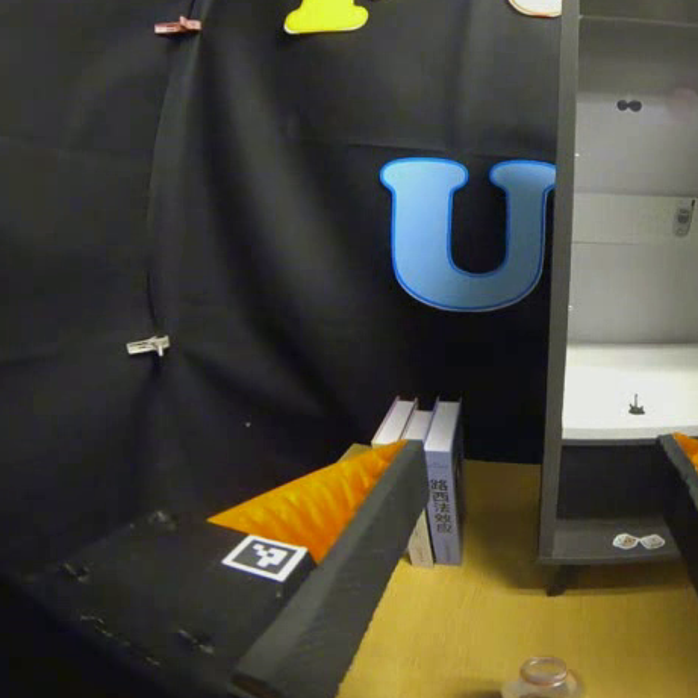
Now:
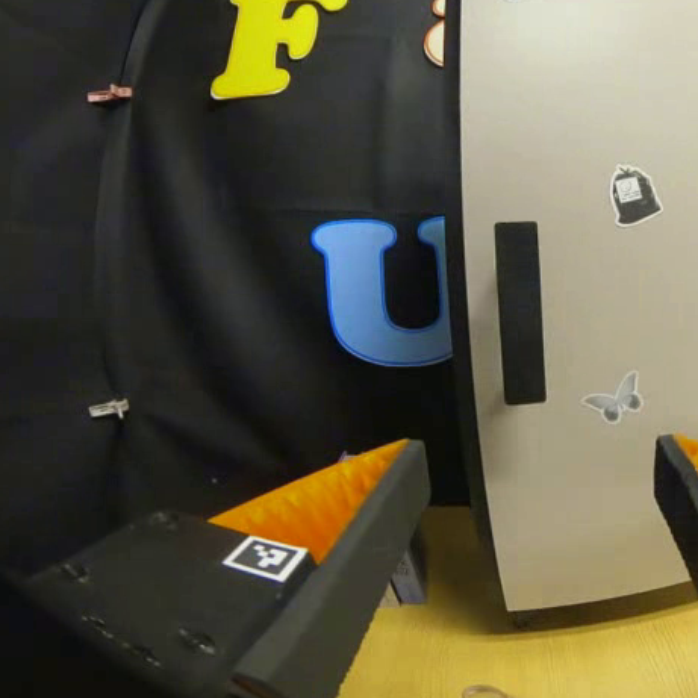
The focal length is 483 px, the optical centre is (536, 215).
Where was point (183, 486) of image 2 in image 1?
[217, 429]
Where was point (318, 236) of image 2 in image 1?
[387, 173]
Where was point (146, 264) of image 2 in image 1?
[202, 197]
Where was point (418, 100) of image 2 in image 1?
[497, 45]
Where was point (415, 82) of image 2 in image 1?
[495, 27]
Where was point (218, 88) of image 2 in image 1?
[293, 23]
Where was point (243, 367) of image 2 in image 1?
[296, 304]
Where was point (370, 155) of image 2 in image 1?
[445, 95]
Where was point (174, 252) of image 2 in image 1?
[235, 186]
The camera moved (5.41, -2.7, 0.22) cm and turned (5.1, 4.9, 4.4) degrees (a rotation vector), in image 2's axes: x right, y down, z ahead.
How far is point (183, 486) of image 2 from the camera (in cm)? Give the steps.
Same point in image 1: (217, 429)
Lens distortion: too large to triangulate
Estimated depth ≈ 66.6 cm
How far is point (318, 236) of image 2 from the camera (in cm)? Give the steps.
Same point in image 1: (387, 173)
Lens distortion: too large to triangulate
Estimated depth ≈ 79.5 cm
